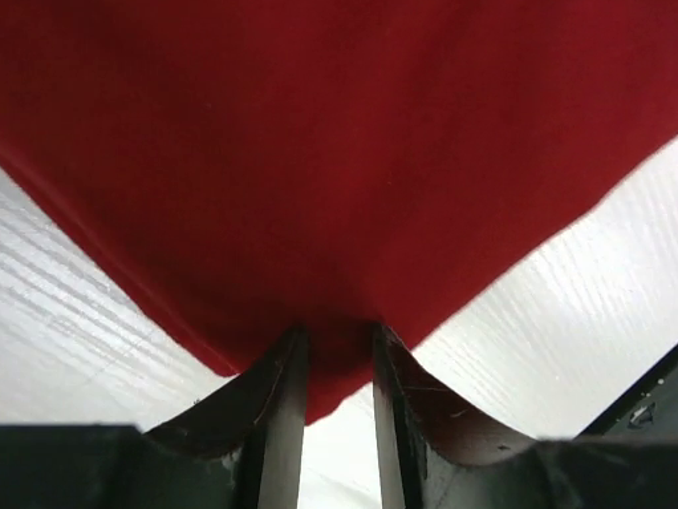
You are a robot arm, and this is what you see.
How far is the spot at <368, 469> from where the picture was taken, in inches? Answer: 9.0 inches or so.
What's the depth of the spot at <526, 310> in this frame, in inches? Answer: It's 8.8 inches away.
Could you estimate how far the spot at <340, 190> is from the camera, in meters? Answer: About 0.157 meters.
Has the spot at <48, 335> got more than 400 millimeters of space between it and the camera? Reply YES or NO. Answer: NO.
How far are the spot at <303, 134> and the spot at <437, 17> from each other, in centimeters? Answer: I get 5.0 centimeters.
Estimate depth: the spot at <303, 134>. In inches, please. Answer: The depth is 5.8 inches.
